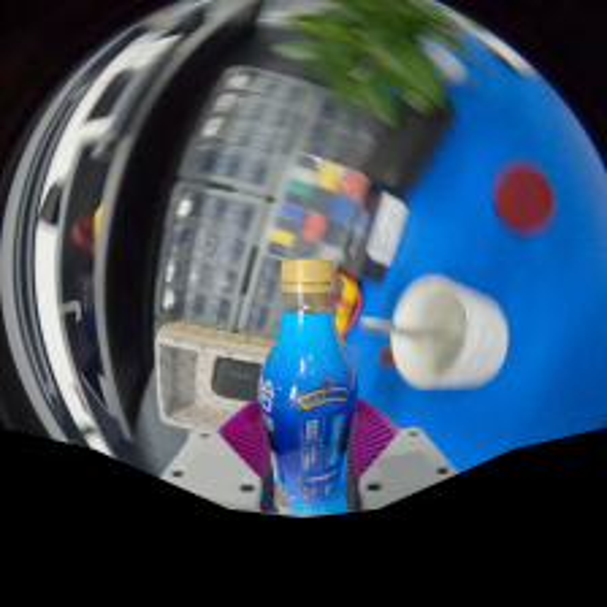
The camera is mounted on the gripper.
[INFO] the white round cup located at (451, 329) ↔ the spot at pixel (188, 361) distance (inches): 19.6
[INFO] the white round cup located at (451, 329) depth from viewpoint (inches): 7.2
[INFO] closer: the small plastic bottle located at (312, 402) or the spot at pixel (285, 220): small plastic bottle located at (312, 402)
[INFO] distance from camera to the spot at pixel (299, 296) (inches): 4.2
